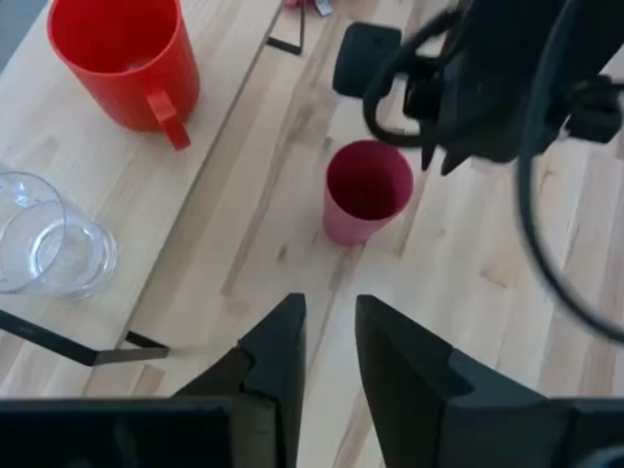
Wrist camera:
The spot at pixel (293, 321) sits 9 centimetres from the camera.
The spot at pixel (65, 333) sits 30 centimetres from the camera.
The spot at pixel (74, 256) sits 31 centimetres from the camera.
The spot at pixel (336, 336) sits 46 centimetres from the camera.
The spot at pixel (339, 131) sits 52 centimetres from the camera.
The spot at pixel (103, 169) sits 33 centimetres from the camera.
